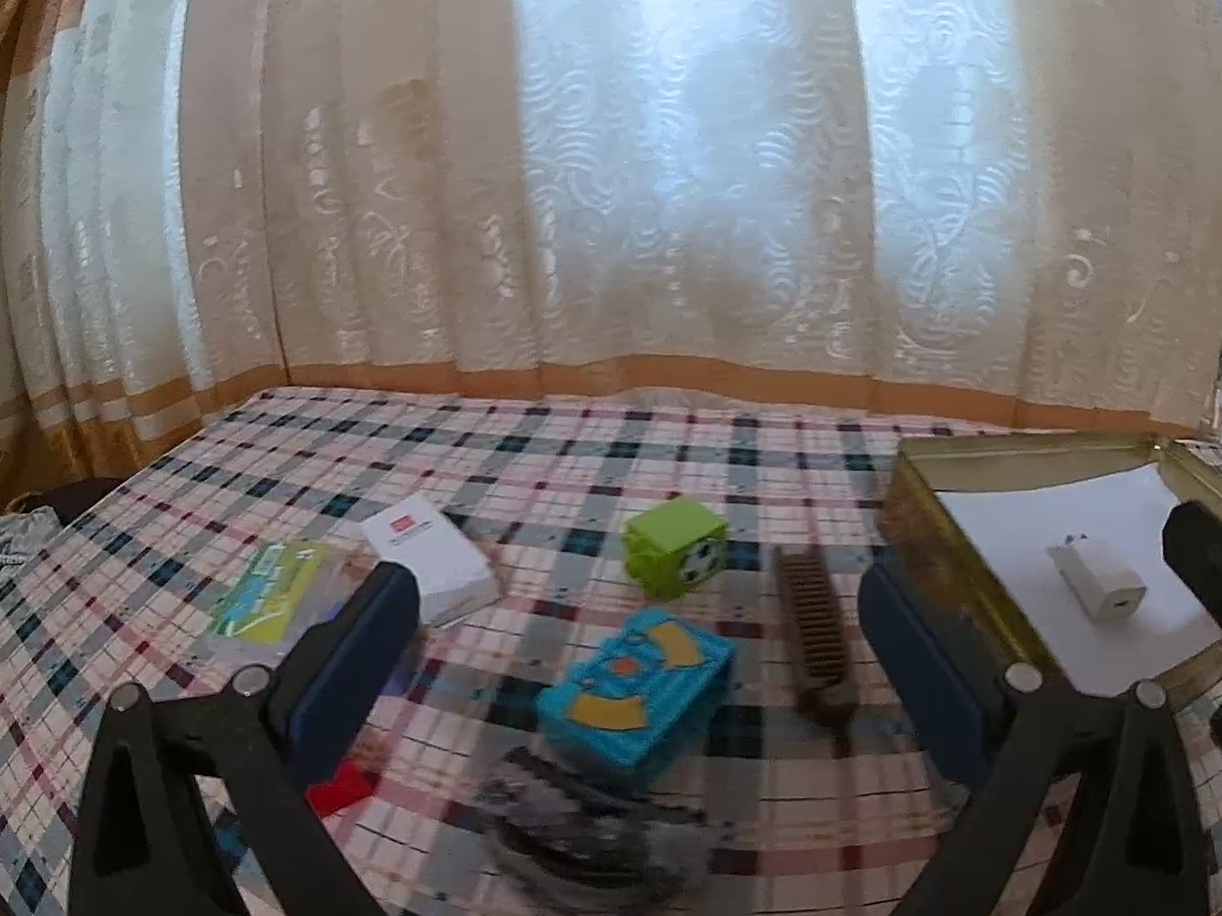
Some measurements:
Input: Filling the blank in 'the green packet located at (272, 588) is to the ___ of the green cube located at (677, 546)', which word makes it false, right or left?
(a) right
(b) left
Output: (a)
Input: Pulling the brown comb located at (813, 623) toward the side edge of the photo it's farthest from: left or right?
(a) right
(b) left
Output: (b)
